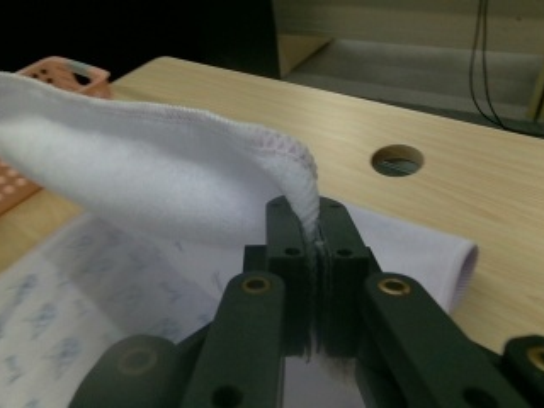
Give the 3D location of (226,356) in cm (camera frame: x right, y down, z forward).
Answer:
(-0.6, 2.1, 5.2)

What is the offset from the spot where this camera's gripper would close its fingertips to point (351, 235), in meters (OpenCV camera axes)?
(0.010, 0.001, -0.026)

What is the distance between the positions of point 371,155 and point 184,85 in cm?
35.9

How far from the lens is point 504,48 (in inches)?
47.12

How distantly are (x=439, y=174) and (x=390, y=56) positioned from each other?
163.2cm

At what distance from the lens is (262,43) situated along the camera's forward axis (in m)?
1.400

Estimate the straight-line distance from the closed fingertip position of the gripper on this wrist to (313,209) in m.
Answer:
0.014

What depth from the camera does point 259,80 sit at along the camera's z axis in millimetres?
544

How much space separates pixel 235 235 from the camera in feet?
0.459

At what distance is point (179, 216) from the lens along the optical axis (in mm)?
153

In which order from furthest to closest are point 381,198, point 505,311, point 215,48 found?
point 215,48 → point 381,198 → point 505,311

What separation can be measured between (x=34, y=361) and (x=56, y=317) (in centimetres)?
3.7

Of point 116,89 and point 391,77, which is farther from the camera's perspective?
point 391,77

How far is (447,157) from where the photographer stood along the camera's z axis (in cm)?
34.3

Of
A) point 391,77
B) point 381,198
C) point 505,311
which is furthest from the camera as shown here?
point 391,77

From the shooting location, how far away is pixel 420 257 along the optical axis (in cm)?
22.8

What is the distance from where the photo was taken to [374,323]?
64 mm

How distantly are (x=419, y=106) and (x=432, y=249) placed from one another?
4.549 feet

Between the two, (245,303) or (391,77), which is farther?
(391,77)

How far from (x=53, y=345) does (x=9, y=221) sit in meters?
0.213

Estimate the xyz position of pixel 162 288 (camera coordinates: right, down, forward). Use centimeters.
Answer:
(-9.1, 7.0, 30.6)

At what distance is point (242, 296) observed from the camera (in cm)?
6.5

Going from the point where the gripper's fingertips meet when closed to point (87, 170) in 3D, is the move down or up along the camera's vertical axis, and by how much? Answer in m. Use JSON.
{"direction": "up", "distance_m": 0.024}

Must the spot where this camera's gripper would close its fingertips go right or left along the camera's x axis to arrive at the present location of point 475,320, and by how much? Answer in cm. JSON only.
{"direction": "right", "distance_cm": 12.0}

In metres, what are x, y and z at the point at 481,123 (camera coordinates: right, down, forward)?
(0.755, -0.291, 1.326)

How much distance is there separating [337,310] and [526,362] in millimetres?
34

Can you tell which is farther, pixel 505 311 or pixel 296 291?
pixel 505 311
